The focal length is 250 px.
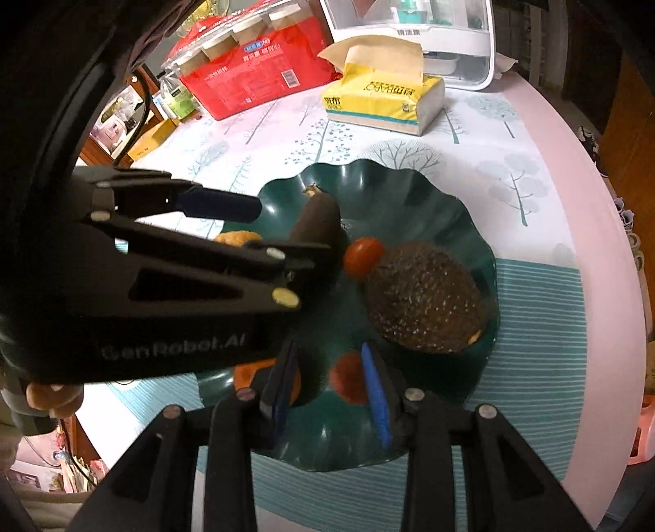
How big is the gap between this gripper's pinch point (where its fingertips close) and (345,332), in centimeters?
3.9

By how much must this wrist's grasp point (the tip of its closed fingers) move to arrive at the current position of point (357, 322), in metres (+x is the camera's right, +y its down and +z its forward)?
(0.018, -0.009, 0.038)

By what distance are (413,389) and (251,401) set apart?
5.5 cm

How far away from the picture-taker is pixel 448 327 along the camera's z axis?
0.107 m

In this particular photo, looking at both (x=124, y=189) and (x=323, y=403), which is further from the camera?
(x=323, y=403)

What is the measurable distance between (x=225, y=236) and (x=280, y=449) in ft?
0.493

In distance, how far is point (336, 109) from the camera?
26.6 cm

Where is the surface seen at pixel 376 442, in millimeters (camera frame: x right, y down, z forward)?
(26, 90, 117)

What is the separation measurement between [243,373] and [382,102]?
0.287 meters

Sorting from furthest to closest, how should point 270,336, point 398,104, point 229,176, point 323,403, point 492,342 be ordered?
point 229,176 → point 398,104 → point 323,403 → point 492,342 → point 270,336

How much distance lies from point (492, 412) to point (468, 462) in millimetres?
18

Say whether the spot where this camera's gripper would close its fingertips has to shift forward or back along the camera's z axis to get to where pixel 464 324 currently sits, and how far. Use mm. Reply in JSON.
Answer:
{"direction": "back", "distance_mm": 22}

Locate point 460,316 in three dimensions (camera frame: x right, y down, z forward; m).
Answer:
(0.063, 0.017, 0.107)

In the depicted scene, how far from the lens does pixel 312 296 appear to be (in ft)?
0.598

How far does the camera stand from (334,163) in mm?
251

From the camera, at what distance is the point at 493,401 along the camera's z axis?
123 mm

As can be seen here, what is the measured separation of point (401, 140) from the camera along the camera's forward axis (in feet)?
0.793

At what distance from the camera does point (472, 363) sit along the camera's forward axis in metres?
0.118

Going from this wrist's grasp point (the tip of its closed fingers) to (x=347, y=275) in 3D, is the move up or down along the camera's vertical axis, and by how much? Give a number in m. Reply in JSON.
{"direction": "up", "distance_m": 0.041}

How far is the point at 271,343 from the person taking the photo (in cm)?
6.4

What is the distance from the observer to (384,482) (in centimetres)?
12.1

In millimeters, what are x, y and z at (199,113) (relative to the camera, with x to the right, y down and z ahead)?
(-362, -474, 516)

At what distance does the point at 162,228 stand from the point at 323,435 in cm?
13.9

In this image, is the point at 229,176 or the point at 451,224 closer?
the point at 451,224

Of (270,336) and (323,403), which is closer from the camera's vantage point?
(270,336)

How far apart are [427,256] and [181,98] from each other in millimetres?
757

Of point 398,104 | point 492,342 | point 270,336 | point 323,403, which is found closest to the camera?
point 270,336
